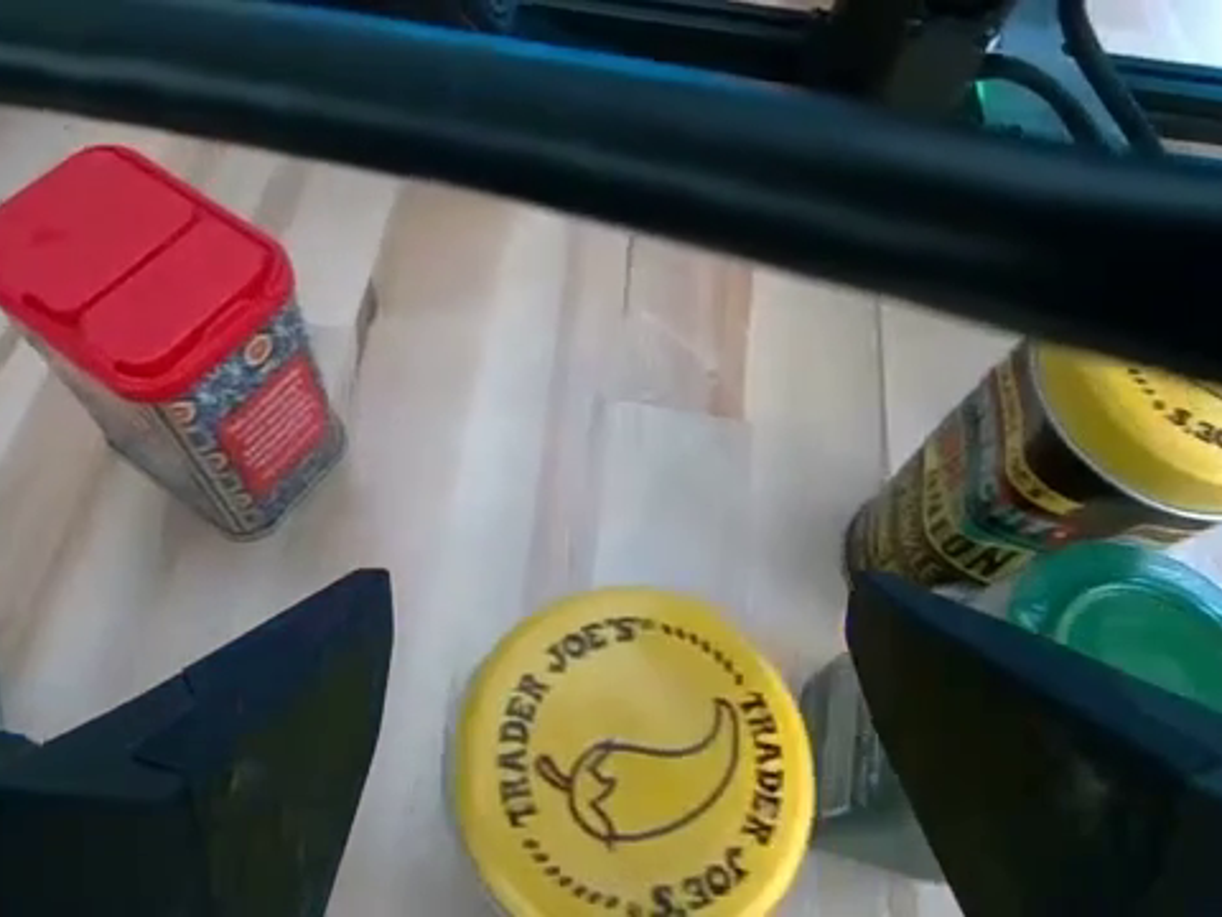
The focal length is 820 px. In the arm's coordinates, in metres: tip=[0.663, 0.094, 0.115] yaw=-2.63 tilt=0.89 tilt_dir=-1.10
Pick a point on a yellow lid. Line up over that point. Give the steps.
Yellow lid: pixel (630, 742)
Going straight down, the gripper lands at: (622, 604)
Error right in the picture: about 0.001 m
Error up in the picture: about -0.017 m
Picture right, in the arm's axes = (cos(yaw), sin(yaw)) = (cos(-2.63), sin(-2.63)) = (-0.872, -0.490)
Picture up, in the arm's axes = (-sin(yaw), cos(yaw)) = (0.490, -0.872)
Move = error right * picture right + error up * picture up = 0.001 * (-0.872, -0.490) + (-0.017) * (0.490, -0.872) = (-0.009, 0.014) m
Target = tip + move = (0.663, 0.094) + (-0.009, 0.014) = (0.654, 0.108) m
Distance to move = sqrt((-0.009)^2 + 0.014^2) = 0.017 m
Already lined up (within 0.02 m)? 0.017 < 0.02, so yes
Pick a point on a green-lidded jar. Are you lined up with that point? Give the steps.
Green-lidded jar: pixel (1106, 597)
Going straight down, the gripper lands at: (622, 604)
Error right in the picture: about 0.074 m
Error up in the picture: about 0.005 m
Picture right, in the arm's axes = (cos(yaw), sin(yaw)) = (cos(-2.63), sin(-2.63)) = (-0.872, -0.490)
Picture up, in the arm's axes = (-sin(yaw), cos(yaw)) = (0.490, -0.872)
Move = error right * picture right + error up * picture up = 0.074 * (-0.872, -0.490) + 0.005 * (0.490, -0.872) = (-0.062, -0.041) m
Target = tip + move = (0.663, 0.094) + (-0.062, -0.041) = (0.601, 0.053) m
Distance to move = sqrt((-0.062)^2 + (-0.041)^2) = 0.074 m
Lined up (within 0.02 m)? 0.074 >= 0.02, so no
